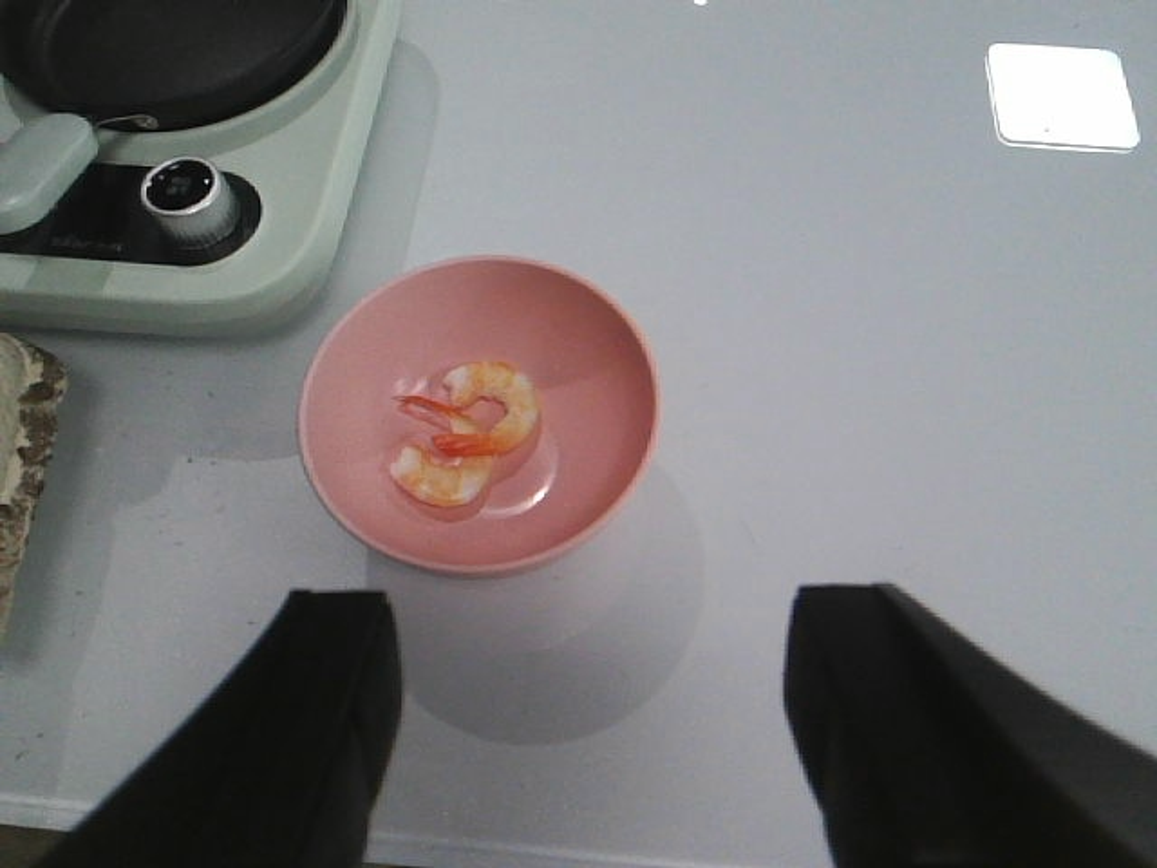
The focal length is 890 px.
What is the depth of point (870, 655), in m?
0.096
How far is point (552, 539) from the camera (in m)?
0.341
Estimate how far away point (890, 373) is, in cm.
39.9
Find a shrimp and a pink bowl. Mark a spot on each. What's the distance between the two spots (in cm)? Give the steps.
Shrimp: pixel (476, 380), depth ~ 37.7 cm
Pink bowl: pixel (528, 315), depth ~ 37.1 cm
Offset across the image ~ 3.5 cm
Depth offset = 37.7 - 37.1 = 0.6 cm
Total distance = sqrt(offset across the image**2 + depth offset**2) = sqrt(3.5**2 + 0.6**2) = 3.6 cm
